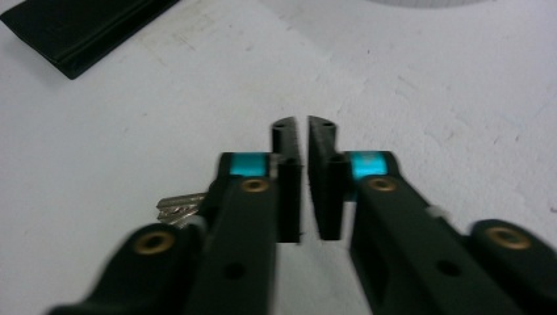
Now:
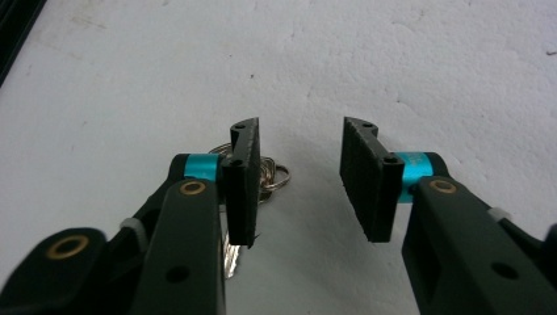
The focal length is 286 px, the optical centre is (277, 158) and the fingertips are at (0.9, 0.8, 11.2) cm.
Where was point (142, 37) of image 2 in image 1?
[219, 67]
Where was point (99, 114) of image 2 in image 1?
[158, 112]
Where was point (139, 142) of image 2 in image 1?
[180, 147]
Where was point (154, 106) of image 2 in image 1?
[204, 123]
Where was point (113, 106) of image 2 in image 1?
[172, 111]
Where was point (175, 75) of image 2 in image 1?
[232, 105]
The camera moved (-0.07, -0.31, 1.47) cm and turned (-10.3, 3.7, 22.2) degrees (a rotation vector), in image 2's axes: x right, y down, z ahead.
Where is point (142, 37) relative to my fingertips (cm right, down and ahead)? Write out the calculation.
Match in image 1: (219, 67)
Lens distortion: small
Without the rotation = (219, 67) rotated by (10.3, -3.7, -22.2) degrees = (152, 41)
Disparity in x = 152 - 142 = 10 px
Pixels from centre = 152 - 277 = -125 px
Depth = (focal length × move right - pixels from centre × move ahead) / disparity = (286 × (-0.07) - (-125) × 1.47) / 10 = (-20.02 - (-183.75)) / 10 = 163.73 / 10 = 16.4 cm
Right of the camera = (x - centre x) × depth / focal length = (142 - 277) × 16.4 / 286 = -7.7 cm
Down from the camera = (y - centre y) × depth / focal length = (37 - 158) × 16.4 / 286 = -6.9 cm
From the fingertips = (right, down, depth) - fingertips = (-7.7, -6.9, 16.4) - (0.9, 0.8, 11.2) = (-8.6, -7.7, 5.2) cm
Between the fingers? no
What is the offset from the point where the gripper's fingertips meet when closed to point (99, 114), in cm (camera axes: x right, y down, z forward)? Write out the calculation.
Match in image 1: (158, 112)
Lens distortion: small, but the shift is too small to rely on once the turn is undone
Estimated depth ≈ 14.9 cm
Right of the camera = (x - centre x) × depth / focal length = (99 - 277) × 14.9 / 286 = -9.3 cm
Down from the camera = (y - centre y) × depth / focal length = (114 - 158) × 14.9 / 286 = -2.3 cm
From the fingertips = (right, down, depth) - fingertips = (-9.3, -2.3, 14.9) - (0.9, 0.8, 11.2) = (-10.2, -3.1, 3.7) cm
Between the fingers? no
